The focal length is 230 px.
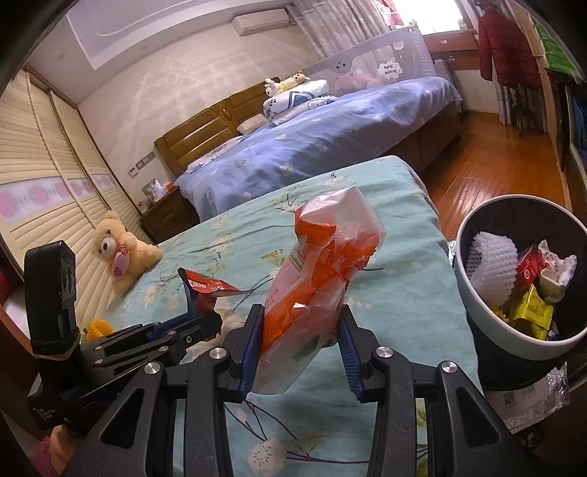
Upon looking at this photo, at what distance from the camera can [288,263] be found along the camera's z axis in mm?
119

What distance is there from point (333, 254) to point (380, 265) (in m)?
0.104

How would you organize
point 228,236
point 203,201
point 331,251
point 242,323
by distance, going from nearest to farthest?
point 331,251 < point 242,323 < point 228,236 < point 203,201

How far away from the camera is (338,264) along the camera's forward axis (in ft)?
0.335

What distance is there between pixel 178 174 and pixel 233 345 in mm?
2499

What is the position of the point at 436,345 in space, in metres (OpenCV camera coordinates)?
(0.092, 0.062, 0.121)

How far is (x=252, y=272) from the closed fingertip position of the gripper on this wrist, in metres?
0.163

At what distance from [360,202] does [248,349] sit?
0.288 feet

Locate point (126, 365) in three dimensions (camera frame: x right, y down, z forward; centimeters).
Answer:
(-9.9, 6.6, 9.0)

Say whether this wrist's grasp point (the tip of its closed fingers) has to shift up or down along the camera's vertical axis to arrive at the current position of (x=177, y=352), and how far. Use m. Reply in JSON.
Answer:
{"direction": "down", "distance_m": 0.028}

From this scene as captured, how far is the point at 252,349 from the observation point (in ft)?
0.281

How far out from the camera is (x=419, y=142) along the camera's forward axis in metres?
0.929

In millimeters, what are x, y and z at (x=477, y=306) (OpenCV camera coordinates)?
(143, 43, 135)

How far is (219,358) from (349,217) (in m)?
0.085

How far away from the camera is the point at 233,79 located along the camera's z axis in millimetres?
2029

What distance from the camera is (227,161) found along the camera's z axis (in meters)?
0.690

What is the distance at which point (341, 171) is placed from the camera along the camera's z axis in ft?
1.275

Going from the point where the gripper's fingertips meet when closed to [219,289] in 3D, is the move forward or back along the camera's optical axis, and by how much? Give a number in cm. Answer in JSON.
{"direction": "forward", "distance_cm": 5.8}

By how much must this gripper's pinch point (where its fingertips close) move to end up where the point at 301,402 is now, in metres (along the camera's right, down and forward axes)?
(0.001, 0.069, 0.004)

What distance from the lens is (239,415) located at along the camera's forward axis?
0.142 metres

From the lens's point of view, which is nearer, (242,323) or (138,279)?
(242,323)

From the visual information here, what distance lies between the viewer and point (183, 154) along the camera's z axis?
203.8cm

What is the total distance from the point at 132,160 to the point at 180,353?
2566 millimetres

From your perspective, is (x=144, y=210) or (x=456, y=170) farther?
(x=144, y=210)

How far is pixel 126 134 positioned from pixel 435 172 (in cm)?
278.7

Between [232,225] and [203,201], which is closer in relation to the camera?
[232,225]

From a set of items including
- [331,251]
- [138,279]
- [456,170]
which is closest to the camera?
[331,251]
